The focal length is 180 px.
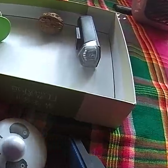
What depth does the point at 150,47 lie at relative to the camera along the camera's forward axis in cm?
25.8

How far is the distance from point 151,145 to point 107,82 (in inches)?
2.92

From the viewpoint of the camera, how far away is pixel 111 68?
7.70 inches

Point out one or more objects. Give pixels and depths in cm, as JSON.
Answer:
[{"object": "white panda-faced dome", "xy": [16, 152], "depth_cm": 9.0}]

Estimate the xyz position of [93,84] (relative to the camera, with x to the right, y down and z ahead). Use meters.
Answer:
(0.009, 0.000, 0.173)

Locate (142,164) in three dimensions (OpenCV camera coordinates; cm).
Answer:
(5.2, 6.2, 13.2)

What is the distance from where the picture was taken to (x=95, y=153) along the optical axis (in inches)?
5.06

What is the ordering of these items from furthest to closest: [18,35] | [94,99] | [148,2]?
[148,2], [18,35], [94,99]

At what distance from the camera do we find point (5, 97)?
12.6 cm

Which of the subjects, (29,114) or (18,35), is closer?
(29,114)

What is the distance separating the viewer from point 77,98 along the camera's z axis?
0.12m

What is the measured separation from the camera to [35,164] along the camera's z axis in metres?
0.10

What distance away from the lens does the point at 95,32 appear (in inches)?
7.27

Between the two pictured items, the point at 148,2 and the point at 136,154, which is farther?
the point at 148,2

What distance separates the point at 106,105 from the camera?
124mm

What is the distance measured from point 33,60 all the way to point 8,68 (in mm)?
27

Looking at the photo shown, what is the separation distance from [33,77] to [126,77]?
0.08 meters
